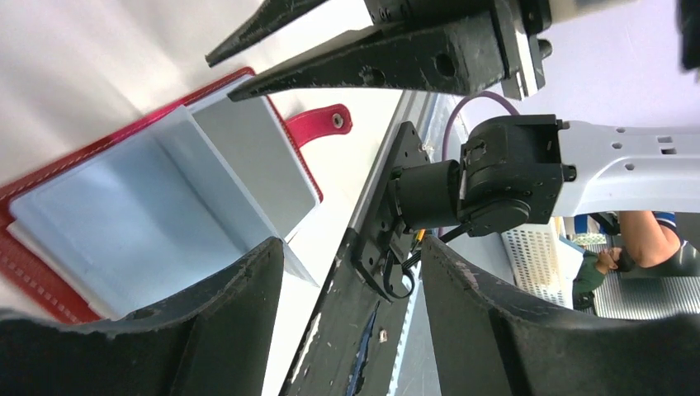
1. Relative to my fingertips, how far to the side is the red card holder at <319, 123>?
(A) left by 2.2 centimetres (B) right by 2.2 centimetres
A
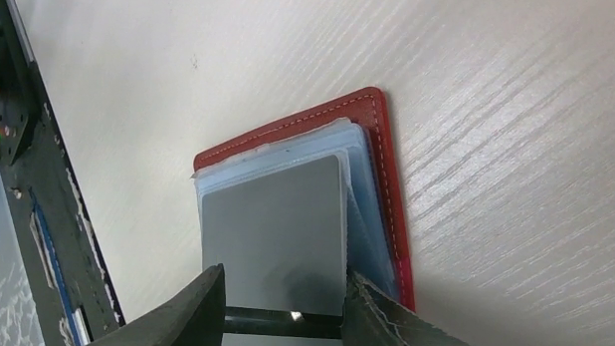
2. Relative to my fingertips, how far to the side is the red card holder at <362, 106>?
(A) right by 2.8 centimetres (B) left by 2.8 centimetres
A
